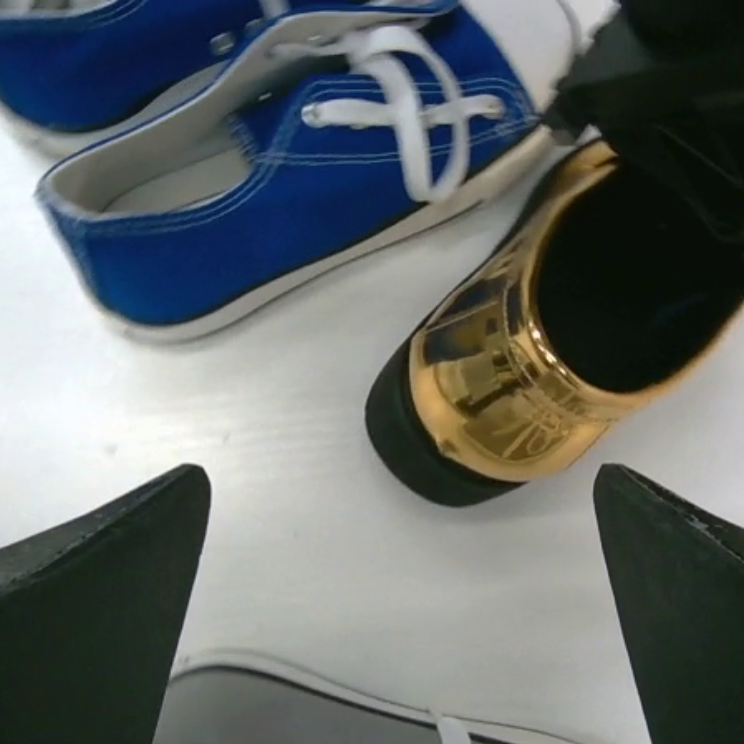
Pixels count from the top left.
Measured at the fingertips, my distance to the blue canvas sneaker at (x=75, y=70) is 205 mm.
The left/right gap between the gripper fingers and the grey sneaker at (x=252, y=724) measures 53 mm to the left.
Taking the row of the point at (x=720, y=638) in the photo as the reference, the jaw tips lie above it.
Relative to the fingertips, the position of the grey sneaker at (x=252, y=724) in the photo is lower.
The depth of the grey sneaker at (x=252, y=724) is 223 mm.
